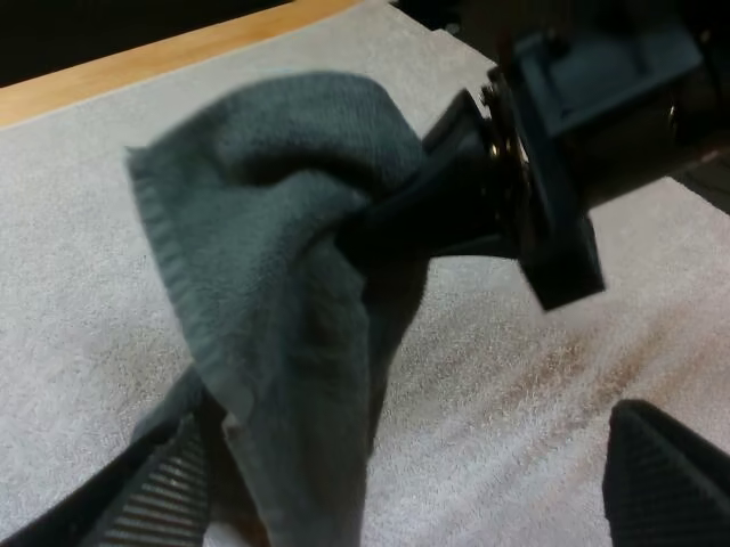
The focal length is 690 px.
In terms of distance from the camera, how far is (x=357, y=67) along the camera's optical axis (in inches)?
28.20

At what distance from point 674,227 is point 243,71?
42.8 centimetres

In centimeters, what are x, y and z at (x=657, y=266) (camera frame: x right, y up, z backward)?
(23.0, 1.7, -58.0)

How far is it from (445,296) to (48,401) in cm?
27.9

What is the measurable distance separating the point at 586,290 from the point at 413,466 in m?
0.26

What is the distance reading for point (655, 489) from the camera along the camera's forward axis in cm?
8.6

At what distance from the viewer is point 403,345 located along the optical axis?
49.2cm

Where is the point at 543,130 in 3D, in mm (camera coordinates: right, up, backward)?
(50, 48, -214)

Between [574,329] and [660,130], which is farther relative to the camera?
[574,329]

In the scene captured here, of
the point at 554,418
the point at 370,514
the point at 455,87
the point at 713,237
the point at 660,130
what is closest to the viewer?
the point at 660,130

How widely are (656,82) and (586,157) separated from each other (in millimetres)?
28

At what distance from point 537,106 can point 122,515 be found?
0.18m

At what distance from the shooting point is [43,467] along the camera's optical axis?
1.317ft

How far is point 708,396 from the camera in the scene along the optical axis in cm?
50.1

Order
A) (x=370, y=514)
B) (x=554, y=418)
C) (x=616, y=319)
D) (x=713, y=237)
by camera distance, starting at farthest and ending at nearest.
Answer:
(x=713, y=237), (x=616, y=319), (x=554, y=418), (x=370, y=514)

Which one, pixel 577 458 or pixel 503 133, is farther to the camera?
pixel 577 458

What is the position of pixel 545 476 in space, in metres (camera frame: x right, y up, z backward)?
(0.104, -0.121, -0.442)

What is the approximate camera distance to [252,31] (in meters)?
0.73

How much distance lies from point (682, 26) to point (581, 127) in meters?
0.04

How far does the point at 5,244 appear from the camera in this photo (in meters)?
0.50

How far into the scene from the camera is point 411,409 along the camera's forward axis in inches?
18.09

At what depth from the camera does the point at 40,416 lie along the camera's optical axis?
16.59 inches
